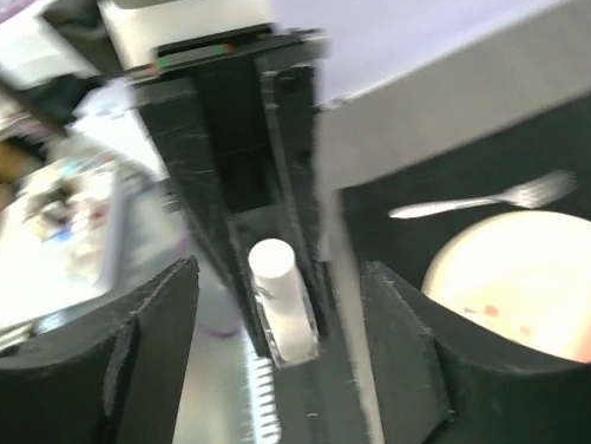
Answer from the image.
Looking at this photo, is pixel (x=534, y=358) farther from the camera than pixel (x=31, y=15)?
no
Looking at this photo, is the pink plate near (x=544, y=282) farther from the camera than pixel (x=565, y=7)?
no
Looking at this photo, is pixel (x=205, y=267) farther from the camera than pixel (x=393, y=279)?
yes
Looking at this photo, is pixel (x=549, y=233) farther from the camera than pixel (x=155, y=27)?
yes
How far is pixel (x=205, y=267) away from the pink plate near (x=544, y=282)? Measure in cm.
I get 43.3 cm.
